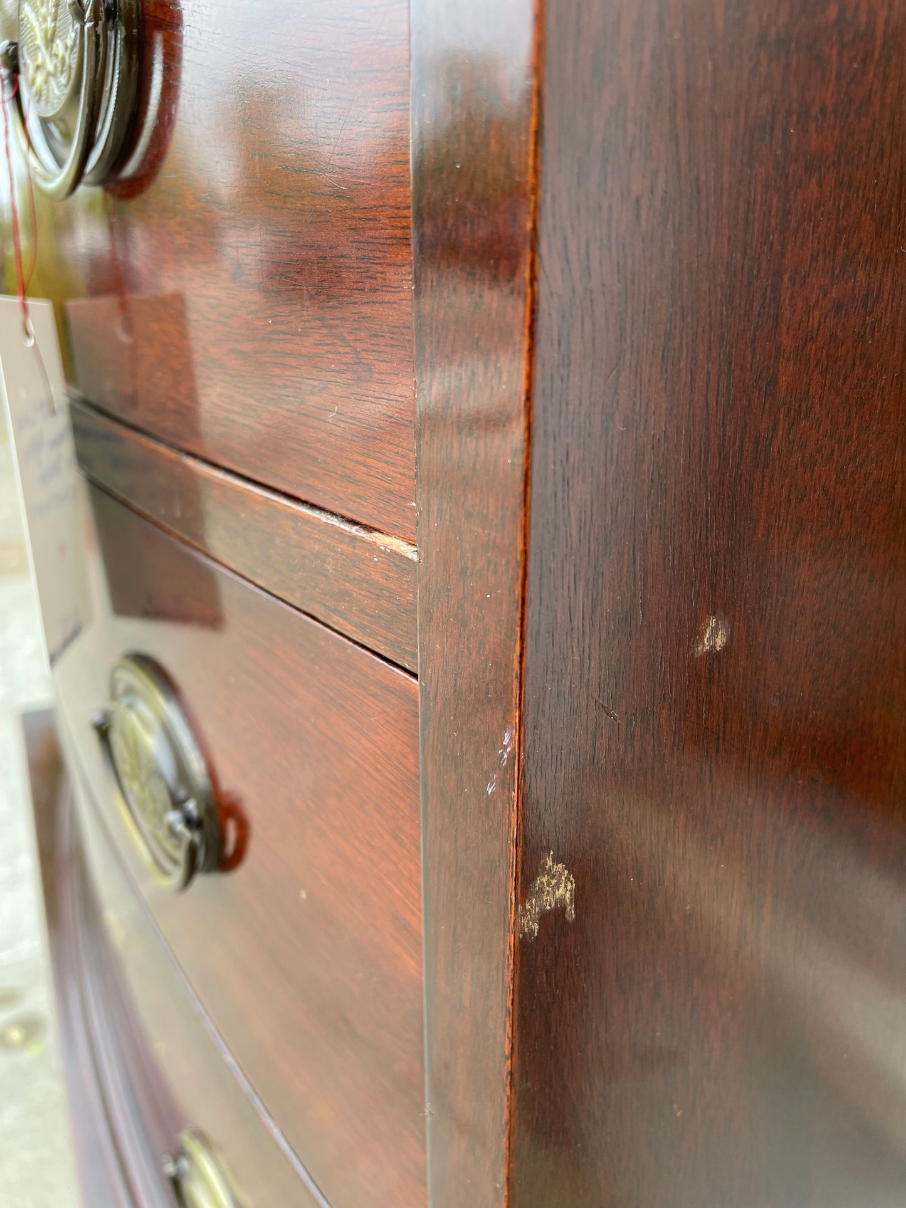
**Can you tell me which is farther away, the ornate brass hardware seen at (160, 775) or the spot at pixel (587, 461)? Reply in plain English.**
Seen from the camera, of the ornate brass hardware seen at (160, 775) and the spot at pixel (587, 461) the further one is the ornate brass hardware seen at (160, 775).

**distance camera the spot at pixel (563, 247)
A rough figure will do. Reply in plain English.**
From where the picture was taken, the spot at pixel (563, 247) is about 19 cm away.

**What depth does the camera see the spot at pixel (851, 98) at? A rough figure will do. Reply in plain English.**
Relative to the camera, the spot at pixel (851, 98) sits at a depth of 22 cm.

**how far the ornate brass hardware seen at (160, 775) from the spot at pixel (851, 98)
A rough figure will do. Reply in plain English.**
The spot at pixel (851, 98) lies at a distance from the ornate brass hardware seen at (160, 775) of about 26 cm.

